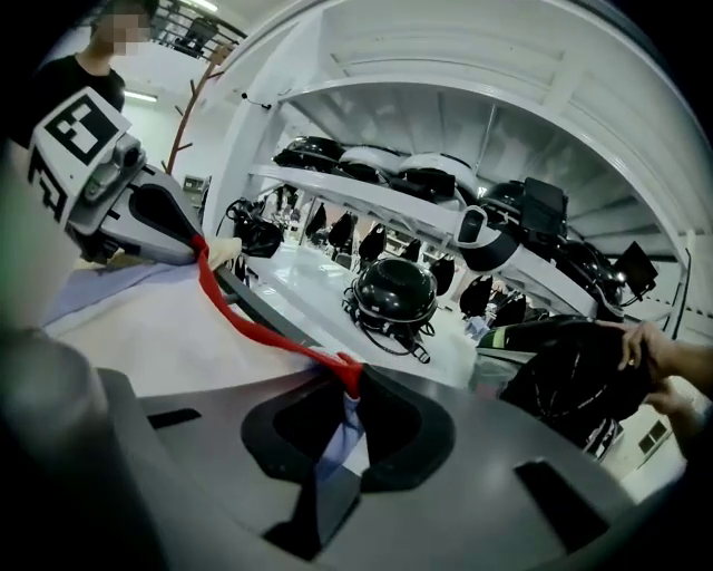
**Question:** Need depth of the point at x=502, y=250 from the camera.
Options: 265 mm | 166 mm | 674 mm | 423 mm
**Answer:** 265 mm

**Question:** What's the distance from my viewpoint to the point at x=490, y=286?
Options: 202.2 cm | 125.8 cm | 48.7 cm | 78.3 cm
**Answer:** 78.3 cm

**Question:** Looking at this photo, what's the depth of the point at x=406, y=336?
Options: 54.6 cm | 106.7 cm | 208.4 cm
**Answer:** 54.6 cm

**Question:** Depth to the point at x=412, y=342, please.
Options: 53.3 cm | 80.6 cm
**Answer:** 53.3 cm

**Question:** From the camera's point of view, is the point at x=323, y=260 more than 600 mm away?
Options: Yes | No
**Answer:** Yes

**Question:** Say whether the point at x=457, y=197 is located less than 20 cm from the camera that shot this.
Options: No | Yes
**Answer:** No

